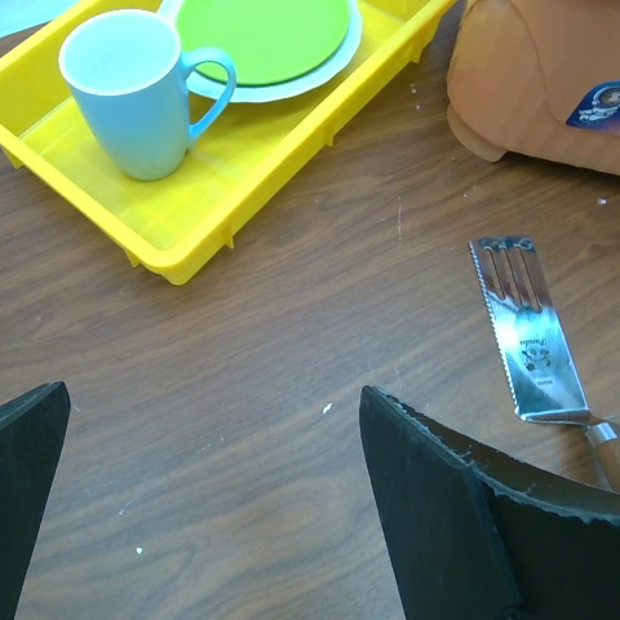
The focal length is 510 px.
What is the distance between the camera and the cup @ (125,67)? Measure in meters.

0.36 meters

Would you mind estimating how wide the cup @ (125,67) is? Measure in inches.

4 inches

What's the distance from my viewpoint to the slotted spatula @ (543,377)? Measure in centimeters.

34 centimeters

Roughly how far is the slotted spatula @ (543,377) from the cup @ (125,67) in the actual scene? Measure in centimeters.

36 centimeters

